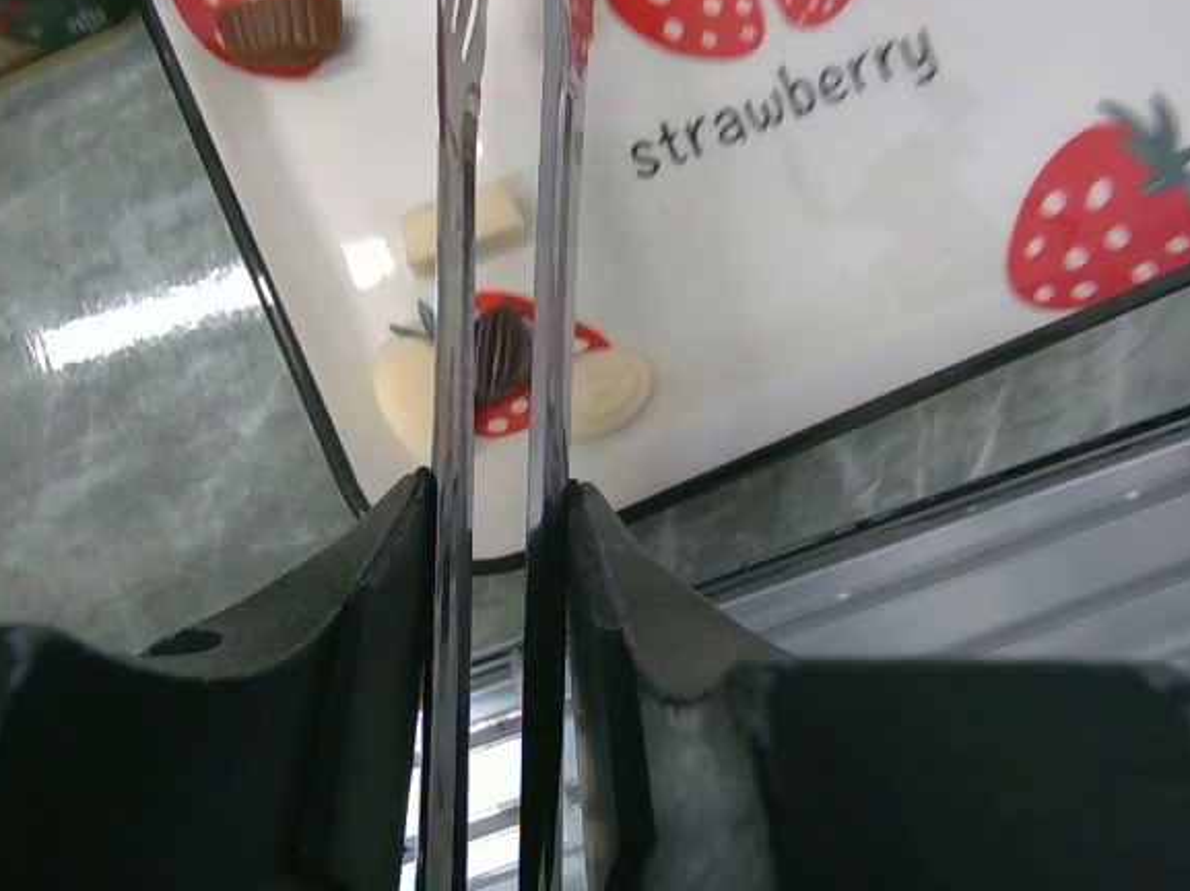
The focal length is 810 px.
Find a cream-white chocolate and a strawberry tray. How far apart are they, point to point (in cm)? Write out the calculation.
Cream-white chocolate: pixel (609, 376), depth ≈ 25.4 cm
Strawberry tray: pixel (894, 128), depth ≈ 26.5 cm
Difference in the image plane ≈ 12.6 cm
Depth difference = 26.5 - 25.4 = 1.1 cm
Total distance = √(difference in the image plane² + depth difference²) = √(12.6² + 1.1²) = 12.6 cm
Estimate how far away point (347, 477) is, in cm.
24.1
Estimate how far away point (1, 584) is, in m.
0.251
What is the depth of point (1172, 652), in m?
0.281
